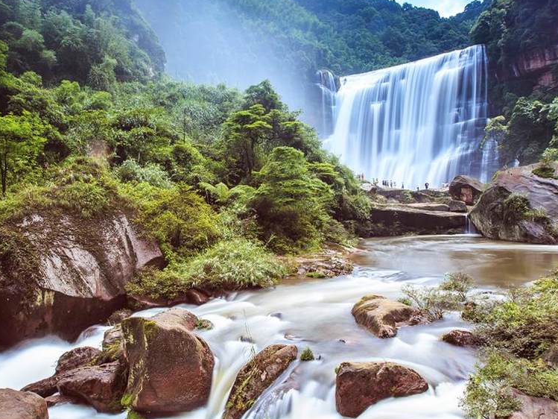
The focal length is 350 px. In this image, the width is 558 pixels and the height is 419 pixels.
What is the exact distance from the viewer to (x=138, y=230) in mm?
7538

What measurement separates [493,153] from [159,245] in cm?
3254

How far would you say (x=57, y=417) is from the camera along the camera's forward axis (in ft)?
12.5

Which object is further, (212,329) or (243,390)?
(212,329)

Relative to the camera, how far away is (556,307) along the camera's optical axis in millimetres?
4763

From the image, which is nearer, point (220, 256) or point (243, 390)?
point (243, 390)

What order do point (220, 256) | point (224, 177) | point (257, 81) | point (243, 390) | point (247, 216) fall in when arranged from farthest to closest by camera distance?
1. point (257, 81)
2. point (224, 177)
3. point (247, 216)
4. point (220, 256)
5. point (243, 390)

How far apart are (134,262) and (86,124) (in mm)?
8039

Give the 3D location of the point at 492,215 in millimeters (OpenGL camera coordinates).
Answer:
(8905, -246, -15603)

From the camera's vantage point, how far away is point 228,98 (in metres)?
24.5

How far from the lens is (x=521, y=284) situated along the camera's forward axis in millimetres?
7513

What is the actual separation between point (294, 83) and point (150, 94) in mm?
30430

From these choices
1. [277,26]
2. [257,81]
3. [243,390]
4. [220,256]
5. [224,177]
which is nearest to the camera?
[243,390]

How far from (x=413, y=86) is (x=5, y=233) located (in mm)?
40854

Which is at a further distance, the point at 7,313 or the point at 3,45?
the point at 3,45

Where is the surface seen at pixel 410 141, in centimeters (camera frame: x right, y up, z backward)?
(1329, 706, -3718)

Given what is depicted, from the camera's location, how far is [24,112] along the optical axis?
7.72m

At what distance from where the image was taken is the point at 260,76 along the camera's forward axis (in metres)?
53.9

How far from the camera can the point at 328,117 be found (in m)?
44.4

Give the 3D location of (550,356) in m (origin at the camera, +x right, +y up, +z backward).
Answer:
(2.80, -1.51, -3.91)

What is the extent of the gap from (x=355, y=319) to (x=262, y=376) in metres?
2.27

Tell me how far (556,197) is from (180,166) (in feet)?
46.3

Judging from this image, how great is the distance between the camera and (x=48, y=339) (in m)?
5.33
